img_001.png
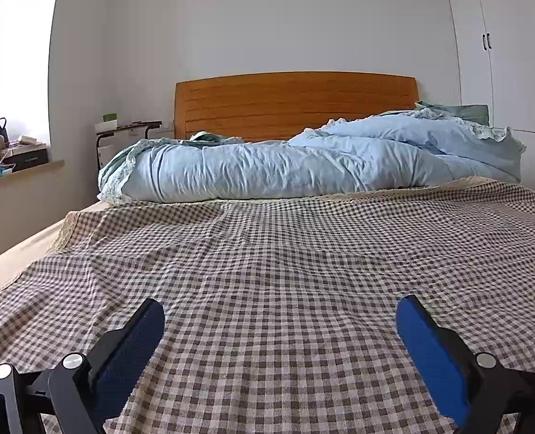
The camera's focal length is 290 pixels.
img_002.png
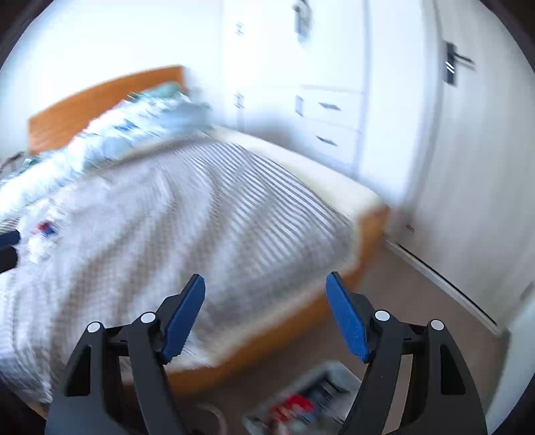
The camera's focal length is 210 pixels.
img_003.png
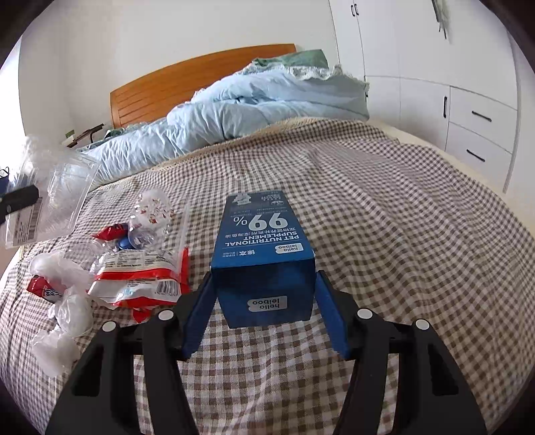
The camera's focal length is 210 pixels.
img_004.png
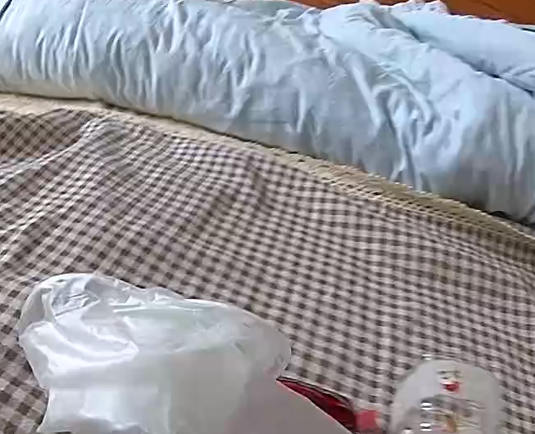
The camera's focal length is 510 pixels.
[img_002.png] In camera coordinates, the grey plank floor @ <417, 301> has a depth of 0.67 metres.
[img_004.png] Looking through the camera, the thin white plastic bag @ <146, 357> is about 0.13 metres away.
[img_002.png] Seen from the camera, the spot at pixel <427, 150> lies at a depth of 0.62 metres.
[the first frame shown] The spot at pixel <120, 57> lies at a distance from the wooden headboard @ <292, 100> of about 1.40 metres.
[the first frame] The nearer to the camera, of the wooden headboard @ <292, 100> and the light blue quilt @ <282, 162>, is the light blue quilt.
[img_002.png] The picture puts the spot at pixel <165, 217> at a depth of 0.37 metres.
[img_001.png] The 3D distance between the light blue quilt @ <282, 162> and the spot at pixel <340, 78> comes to 1.34 metres.
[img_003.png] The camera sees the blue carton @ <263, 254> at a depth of 0.11 metres.
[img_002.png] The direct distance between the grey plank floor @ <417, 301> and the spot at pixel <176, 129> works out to 1.28 metres.
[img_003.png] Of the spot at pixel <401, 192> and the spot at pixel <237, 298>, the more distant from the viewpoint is the spot at pixel <401, 192>.
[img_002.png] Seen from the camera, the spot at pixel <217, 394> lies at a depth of 0.43 metres.
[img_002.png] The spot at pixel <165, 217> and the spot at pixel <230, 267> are 0.19 metres apart.
